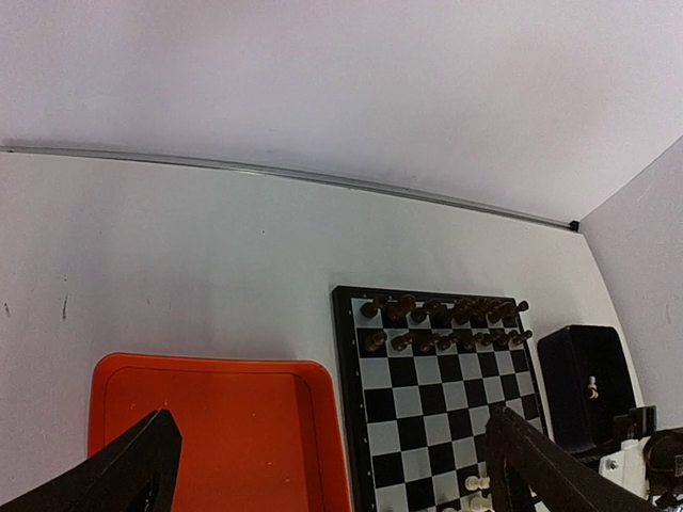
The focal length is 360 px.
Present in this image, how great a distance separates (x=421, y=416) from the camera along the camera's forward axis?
0.33 m

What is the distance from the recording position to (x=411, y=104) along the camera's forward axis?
41.5 centimetres

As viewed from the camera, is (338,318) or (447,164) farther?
(447,164)

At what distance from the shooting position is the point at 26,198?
0.30 metres

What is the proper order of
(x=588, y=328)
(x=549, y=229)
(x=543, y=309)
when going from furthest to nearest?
(x=549, y=229) > (x=543, y=309) > (x=588, y=328)

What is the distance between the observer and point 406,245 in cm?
46.7

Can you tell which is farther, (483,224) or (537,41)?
(483,224)

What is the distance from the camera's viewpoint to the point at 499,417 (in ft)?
0.28

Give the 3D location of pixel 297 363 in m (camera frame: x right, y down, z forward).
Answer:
(-0.026, 0.088, 0.273)

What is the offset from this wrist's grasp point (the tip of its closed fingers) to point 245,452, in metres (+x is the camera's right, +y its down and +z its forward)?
(-0.072, 0.119, 0.176)

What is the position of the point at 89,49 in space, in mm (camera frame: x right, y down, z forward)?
(-243, -201, 270)

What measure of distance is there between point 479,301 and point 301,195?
246 mm

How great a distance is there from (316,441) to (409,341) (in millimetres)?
132

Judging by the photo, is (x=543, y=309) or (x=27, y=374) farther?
(x=543, y=309)

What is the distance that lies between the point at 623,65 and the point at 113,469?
0.65 meters

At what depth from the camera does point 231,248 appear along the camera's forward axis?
1.212 ft

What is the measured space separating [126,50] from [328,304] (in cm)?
33.9

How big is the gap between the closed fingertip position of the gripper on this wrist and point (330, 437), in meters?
0.21

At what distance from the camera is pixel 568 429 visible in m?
0.38

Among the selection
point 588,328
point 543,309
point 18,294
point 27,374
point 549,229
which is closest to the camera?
point 27,374

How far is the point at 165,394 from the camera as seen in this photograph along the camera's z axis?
269 millimetres

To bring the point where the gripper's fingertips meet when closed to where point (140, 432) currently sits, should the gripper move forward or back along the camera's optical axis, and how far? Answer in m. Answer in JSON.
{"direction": "back", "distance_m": 0.017}

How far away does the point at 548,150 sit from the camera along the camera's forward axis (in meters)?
0.52

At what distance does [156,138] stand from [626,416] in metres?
0.56

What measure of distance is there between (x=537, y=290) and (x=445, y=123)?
12.46 inches

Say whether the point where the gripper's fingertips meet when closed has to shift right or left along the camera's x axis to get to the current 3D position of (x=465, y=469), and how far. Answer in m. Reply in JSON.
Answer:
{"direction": "right", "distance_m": 0.141}

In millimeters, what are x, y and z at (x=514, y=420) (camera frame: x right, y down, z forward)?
(49, 45, 80)
